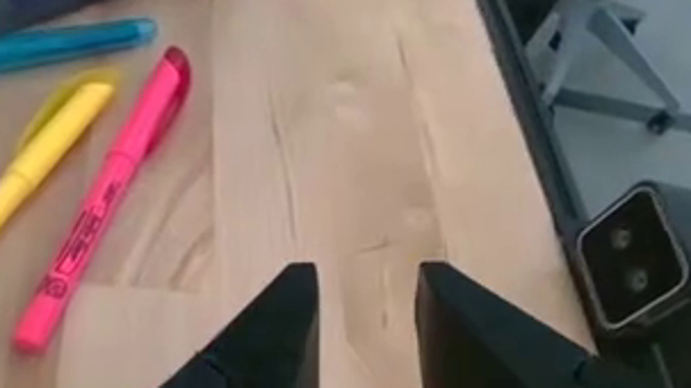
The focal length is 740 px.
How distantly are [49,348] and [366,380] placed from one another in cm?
10.2

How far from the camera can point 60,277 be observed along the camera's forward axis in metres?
0.22

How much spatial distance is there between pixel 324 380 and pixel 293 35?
6.80 inches

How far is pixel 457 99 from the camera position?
36.3cm

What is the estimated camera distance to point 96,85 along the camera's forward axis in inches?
10.61

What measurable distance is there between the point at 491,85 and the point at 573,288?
11.8cm

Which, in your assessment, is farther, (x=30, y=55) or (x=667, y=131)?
(x=667, y=131)

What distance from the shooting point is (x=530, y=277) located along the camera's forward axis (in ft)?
1.01

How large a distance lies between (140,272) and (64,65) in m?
0.10

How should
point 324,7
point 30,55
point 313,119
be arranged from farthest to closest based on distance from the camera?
1. point 324,7
2. point 313,119
3. point 30,55

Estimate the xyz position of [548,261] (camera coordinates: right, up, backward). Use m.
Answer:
(0.085, -0.028, -0.316)

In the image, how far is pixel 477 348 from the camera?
0.08m

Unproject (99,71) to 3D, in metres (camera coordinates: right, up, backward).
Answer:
(-0.095, 0.047, -0.277)

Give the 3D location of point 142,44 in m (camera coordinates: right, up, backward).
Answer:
(-0.086, 0.063, -0.307)

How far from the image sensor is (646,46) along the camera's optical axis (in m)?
2.17

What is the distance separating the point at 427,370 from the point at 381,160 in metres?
0.22

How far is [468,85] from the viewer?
0.37 metres

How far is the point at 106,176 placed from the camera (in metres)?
0.25

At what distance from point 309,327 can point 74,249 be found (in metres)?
0.17

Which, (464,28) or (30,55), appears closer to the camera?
(30,55)

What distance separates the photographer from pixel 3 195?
23.1 centimetres

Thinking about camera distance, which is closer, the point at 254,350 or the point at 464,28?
the point at 254,350

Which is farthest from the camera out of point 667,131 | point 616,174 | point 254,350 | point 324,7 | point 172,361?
point 667,131
